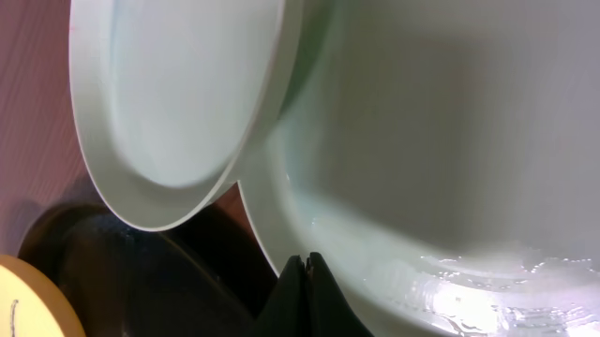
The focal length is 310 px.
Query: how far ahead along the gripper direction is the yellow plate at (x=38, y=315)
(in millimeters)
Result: 98mm
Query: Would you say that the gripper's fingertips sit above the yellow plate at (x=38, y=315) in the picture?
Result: yes
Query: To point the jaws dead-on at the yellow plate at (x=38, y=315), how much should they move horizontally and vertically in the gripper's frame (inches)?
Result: 8.2in left, 5.4in down
